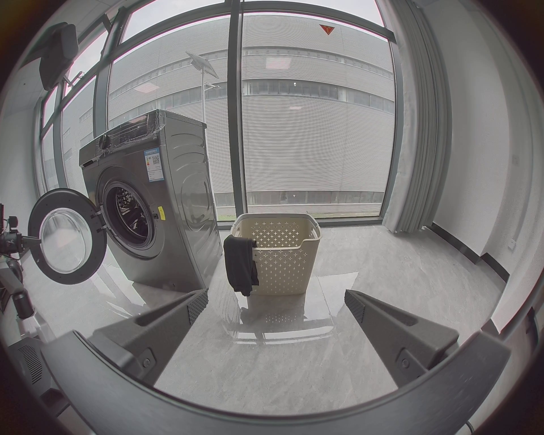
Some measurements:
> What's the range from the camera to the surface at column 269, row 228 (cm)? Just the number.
78.9
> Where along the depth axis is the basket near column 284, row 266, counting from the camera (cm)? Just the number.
59.3
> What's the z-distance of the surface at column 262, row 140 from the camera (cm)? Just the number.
107.9
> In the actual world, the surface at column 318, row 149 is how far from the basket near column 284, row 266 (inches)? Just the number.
39.0
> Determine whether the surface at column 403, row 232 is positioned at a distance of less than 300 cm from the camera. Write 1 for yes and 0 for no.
1
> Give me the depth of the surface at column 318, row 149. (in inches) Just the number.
44.2
